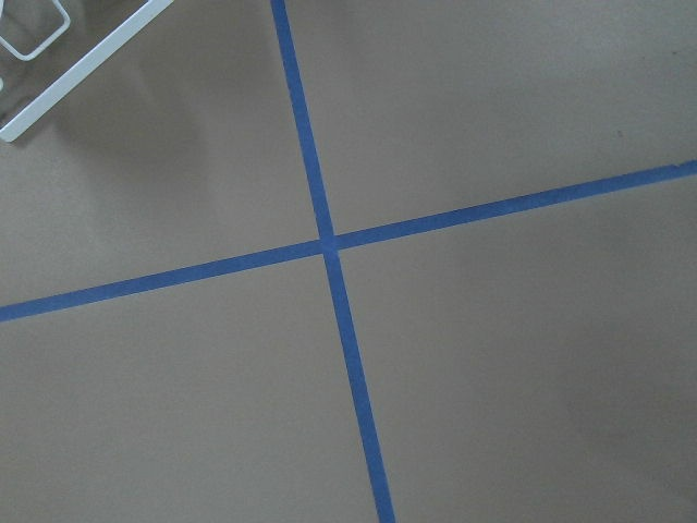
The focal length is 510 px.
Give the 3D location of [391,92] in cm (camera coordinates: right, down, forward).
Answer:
(2.9, -11.9, 34.9)

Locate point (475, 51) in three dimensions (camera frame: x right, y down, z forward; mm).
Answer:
(87, -147, 351)

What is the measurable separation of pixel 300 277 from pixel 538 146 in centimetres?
18.1

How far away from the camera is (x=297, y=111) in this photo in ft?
1.15

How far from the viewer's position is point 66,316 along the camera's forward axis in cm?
33.7

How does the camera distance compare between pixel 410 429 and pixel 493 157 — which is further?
pixel 493 157

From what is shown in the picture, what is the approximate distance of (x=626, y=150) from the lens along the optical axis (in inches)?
13.21

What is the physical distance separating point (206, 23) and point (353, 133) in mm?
135

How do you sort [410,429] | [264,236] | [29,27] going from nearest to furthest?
[410,429], [264,236], [29,27]

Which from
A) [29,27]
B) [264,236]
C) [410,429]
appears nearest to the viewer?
[410,429]

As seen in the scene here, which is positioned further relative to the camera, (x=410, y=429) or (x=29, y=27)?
(x=29, y=27)

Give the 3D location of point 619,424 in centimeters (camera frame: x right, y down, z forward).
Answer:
(16.6, 9.8, 31.1)

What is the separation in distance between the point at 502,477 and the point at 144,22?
0.39 metres

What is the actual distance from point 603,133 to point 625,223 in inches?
2.46

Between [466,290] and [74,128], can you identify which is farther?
[74,128]

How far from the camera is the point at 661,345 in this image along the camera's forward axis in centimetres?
31.6

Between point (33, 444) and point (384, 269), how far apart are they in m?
0.26

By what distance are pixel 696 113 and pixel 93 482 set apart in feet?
1.52

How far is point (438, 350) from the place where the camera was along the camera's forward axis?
0.32 metres

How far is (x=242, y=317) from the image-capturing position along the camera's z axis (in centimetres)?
33.2

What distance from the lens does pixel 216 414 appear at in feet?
1.06

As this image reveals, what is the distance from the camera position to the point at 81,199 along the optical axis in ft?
1.14

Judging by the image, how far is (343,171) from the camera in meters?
0.34
